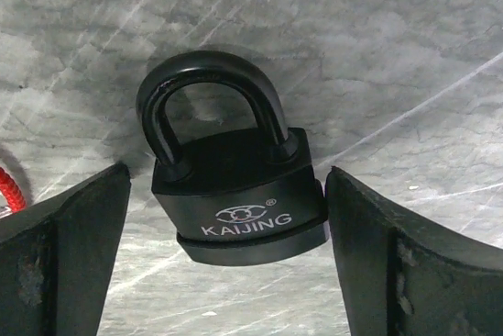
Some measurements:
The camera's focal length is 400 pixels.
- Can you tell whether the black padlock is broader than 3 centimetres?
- Yep
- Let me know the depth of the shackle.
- 10.3 centimetres
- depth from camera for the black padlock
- 12.2 centimetres
